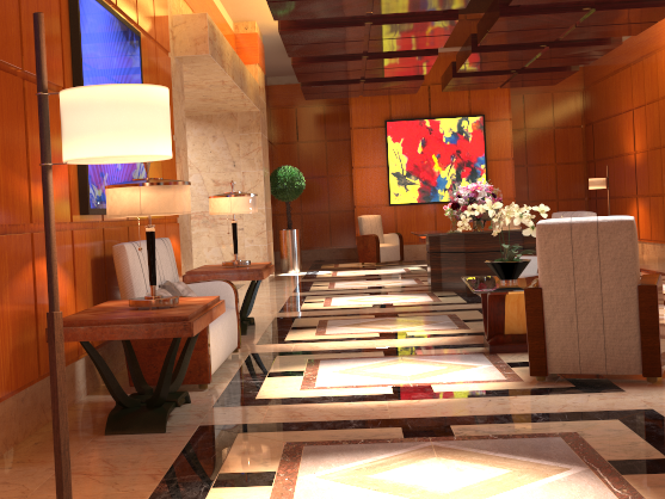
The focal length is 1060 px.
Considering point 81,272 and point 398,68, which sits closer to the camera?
point 81,272

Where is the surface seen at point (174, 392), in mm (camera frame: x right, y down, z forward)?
(-888, 803, 5931)

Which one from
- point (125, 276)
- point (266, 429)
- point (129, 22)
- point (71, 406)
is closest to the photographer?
point (266, 429)

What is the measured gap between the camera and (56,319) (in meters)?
2.88

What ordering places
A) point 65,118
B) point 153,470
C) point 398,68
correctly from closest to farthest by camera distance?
point 65,118, point 153,470, point 398,68

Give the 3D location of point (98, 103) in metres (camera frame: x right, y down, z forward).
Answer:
(-0.61, -0.38, 2.74)

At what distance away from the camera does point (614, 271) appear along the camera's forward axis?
20.0 feet

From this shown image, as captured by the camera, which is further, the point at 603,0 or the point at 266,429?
the point at 603,0

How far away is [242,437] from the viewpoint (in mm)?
5129

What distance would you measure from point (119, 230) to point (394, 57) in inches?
348

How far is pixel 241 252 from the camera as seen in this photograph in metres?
16.9

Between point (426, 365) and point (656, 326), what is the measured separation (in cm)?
168

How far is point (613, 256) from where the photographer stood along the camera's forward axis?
607cm

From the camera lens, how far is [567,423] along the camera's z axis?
517cm

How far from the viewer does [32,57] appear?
5570mm

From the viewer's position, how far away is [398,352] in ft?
26.0

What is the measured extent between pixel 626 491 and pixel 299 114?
2021cm

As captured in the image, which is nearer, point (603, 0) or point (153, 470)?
point (153, 470)

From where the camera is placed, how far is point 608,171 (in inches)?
774

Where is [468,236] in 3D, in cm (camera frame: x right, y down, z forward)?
(164, -15, 1294)

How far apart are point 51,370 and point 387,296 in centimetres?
1024

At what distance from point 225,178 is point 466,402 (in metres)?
11.5

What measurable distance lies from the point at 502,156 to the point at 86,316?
17.0 metres
